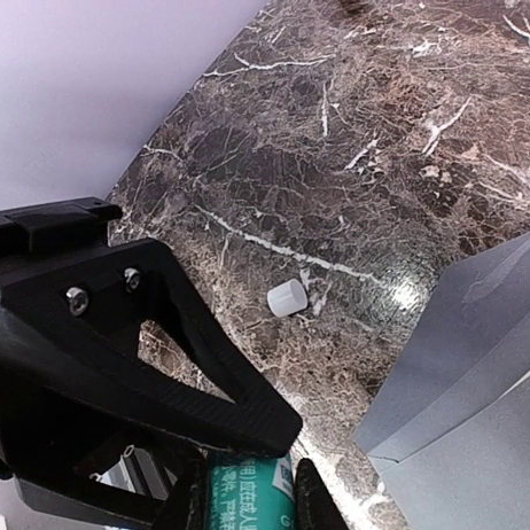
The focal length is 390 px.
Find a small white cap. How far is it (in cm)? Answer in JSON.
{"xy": [287, 298], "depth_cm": 28.9}
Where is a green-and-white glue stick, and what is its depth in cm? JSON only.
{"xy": [249, 499], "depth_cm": 7.3}
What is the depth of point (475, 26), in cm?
28.8
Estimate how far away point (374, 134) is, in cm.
32.3
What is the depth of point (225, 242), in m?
0.395
